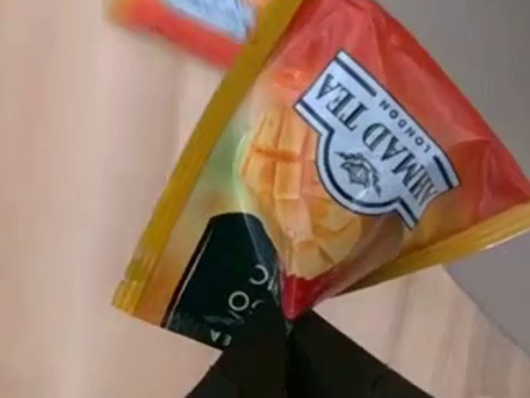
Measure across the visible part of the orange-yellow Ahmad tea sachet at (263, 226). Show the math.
Actual size ≈ 7.1 cm
Edge pixels: (155, 321), (442, 71)
Apparent size = sqrt((442 - 155)^2 + (321 - 71)^2) = 381 px
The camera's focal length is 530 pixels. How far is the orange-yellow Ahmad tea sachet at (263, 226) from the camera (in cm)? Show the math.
Distance = focal length * actual size / apparent size = 530 * 7.1 / 381 = 9.9 cm
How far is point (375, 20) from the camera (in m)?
0.088
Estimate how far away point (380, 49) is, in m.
0.088
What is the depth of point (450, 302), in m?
0.185
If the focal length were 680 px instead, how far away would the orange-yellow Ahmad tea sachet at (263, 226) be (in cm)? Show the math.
Distance = focal length * actual size / apparent size = 680 * 7.1 / 381 = 12.7 cm
